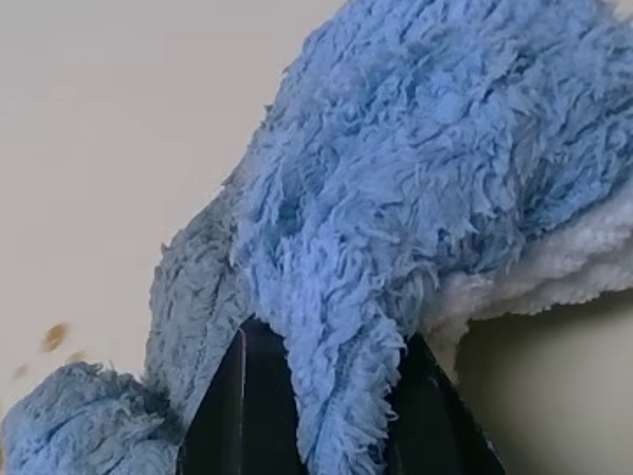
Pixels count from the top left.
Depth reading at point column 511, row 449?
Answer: 126 millimetres
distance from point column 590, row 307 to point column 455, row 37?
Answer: 59 millimetres
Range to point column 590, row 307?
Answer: 134 millimetres
